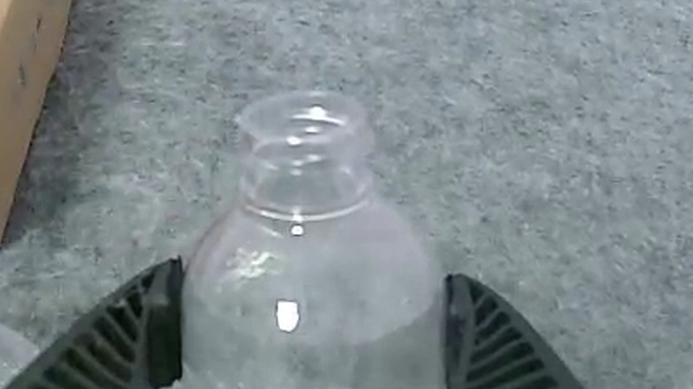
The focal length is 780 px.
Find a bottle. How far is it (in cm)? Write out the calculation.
Pixel: (315, 289)
Endpoints: (185, 324), (442, 317)
Size in pixels = √((442 − 185)² + (324 − 317)²) = 257 px
True size ≈ 4.2 cm
Depth = focal length × true size / size in pixels = 780 × 4.2 / 257 = 12.7 cm
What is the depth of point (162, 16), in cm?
31.2
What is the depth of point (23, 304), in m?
0.231
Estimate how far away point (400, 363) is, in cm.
12.8
